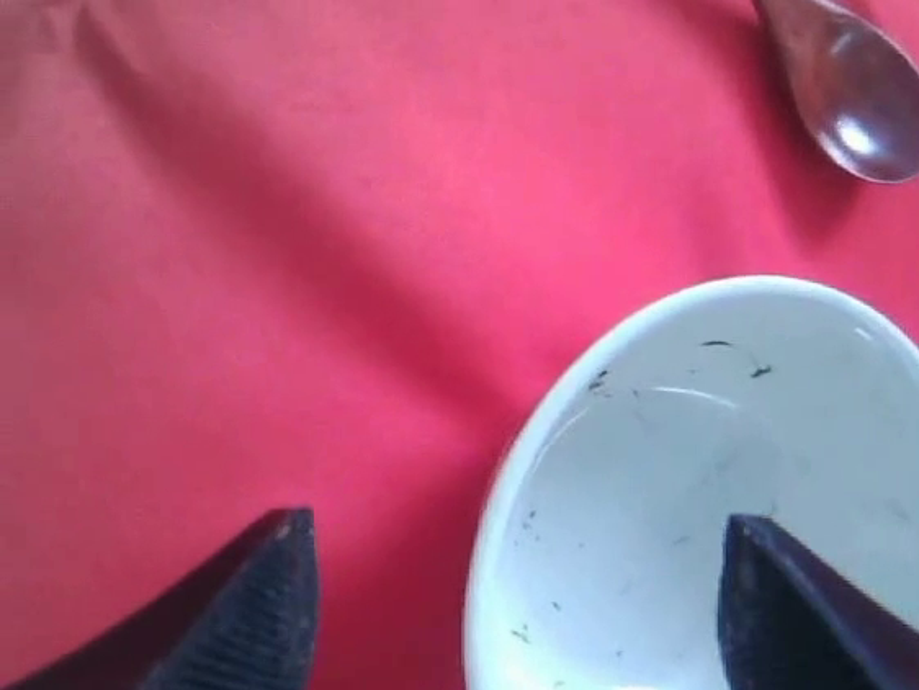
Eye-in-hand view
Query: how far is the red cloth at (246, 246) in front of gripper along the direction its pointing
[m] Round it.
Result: Around 0.07 m.
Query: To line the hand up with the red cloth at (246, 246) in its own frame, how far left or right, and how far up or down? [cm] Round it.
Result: Left by 6 cm, then up by 3 cm.
